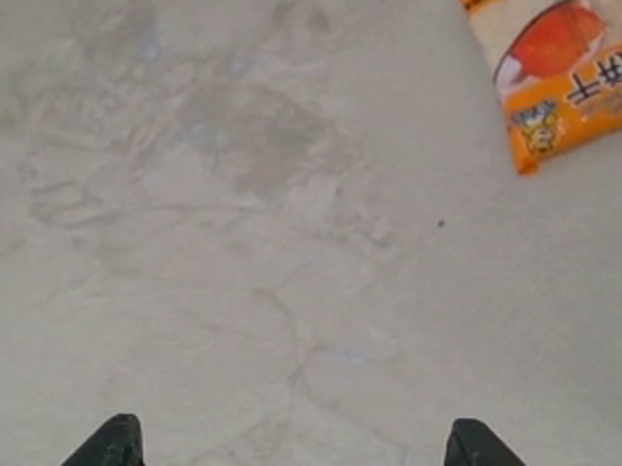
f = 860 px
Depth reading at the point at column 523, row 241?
Approx. 0.274 m.
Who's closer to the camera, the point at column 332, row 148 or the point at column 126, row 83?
The point at column 332, row 148.
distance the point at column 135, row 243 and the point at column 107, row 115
Approx. 0.067 m.
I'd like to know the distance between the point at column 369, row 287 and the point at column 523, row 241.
Approx. 0.053 m.
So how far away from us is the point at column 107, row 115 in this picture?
Approx. 0.371 m.
